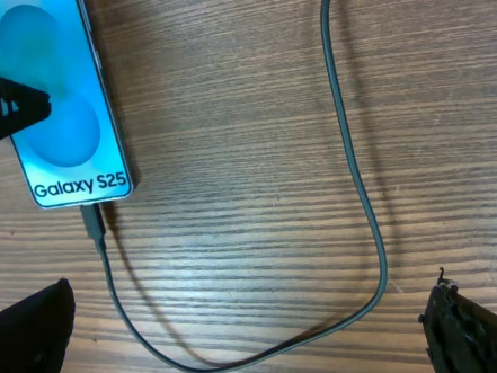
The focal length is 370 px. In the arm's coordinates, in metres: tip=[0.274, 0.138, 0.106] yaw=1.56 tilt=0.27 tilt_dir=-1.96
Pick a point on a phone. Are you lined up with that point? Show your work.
Phone: pixel (19, 1)
Going straight down, the gripper lands at: (304, 166)
Gap right in the picture ≈ -0.160 m
Gap up in the picture ≈ 0.086 m
Picture right, in the arm's axes = (cos(yaw), sin(yaw)) = (cos(1.56), sin(1.56)) = (0.011, 1.000)
Picture up, in the arm's axes = (-sin(yaw), cos(yaw)) = (-1.000, 0.011)
Move = gap right * picture right + gap up * picture up = -0.160 * (0.011, 1.000) + 0.086 * (-1.000, 0.011) = (-0.088, -0.159) m
Goal = tip + move = (0.274, 0.138) + (-0.088, -0.159) = (0.186, -0.021) m
Distance to move = sqrt((-0.088)^2 + (-0.159)^2) = 0.182 m
Lined up (within 0.02 m)? 0.182 >= 0.02, so no
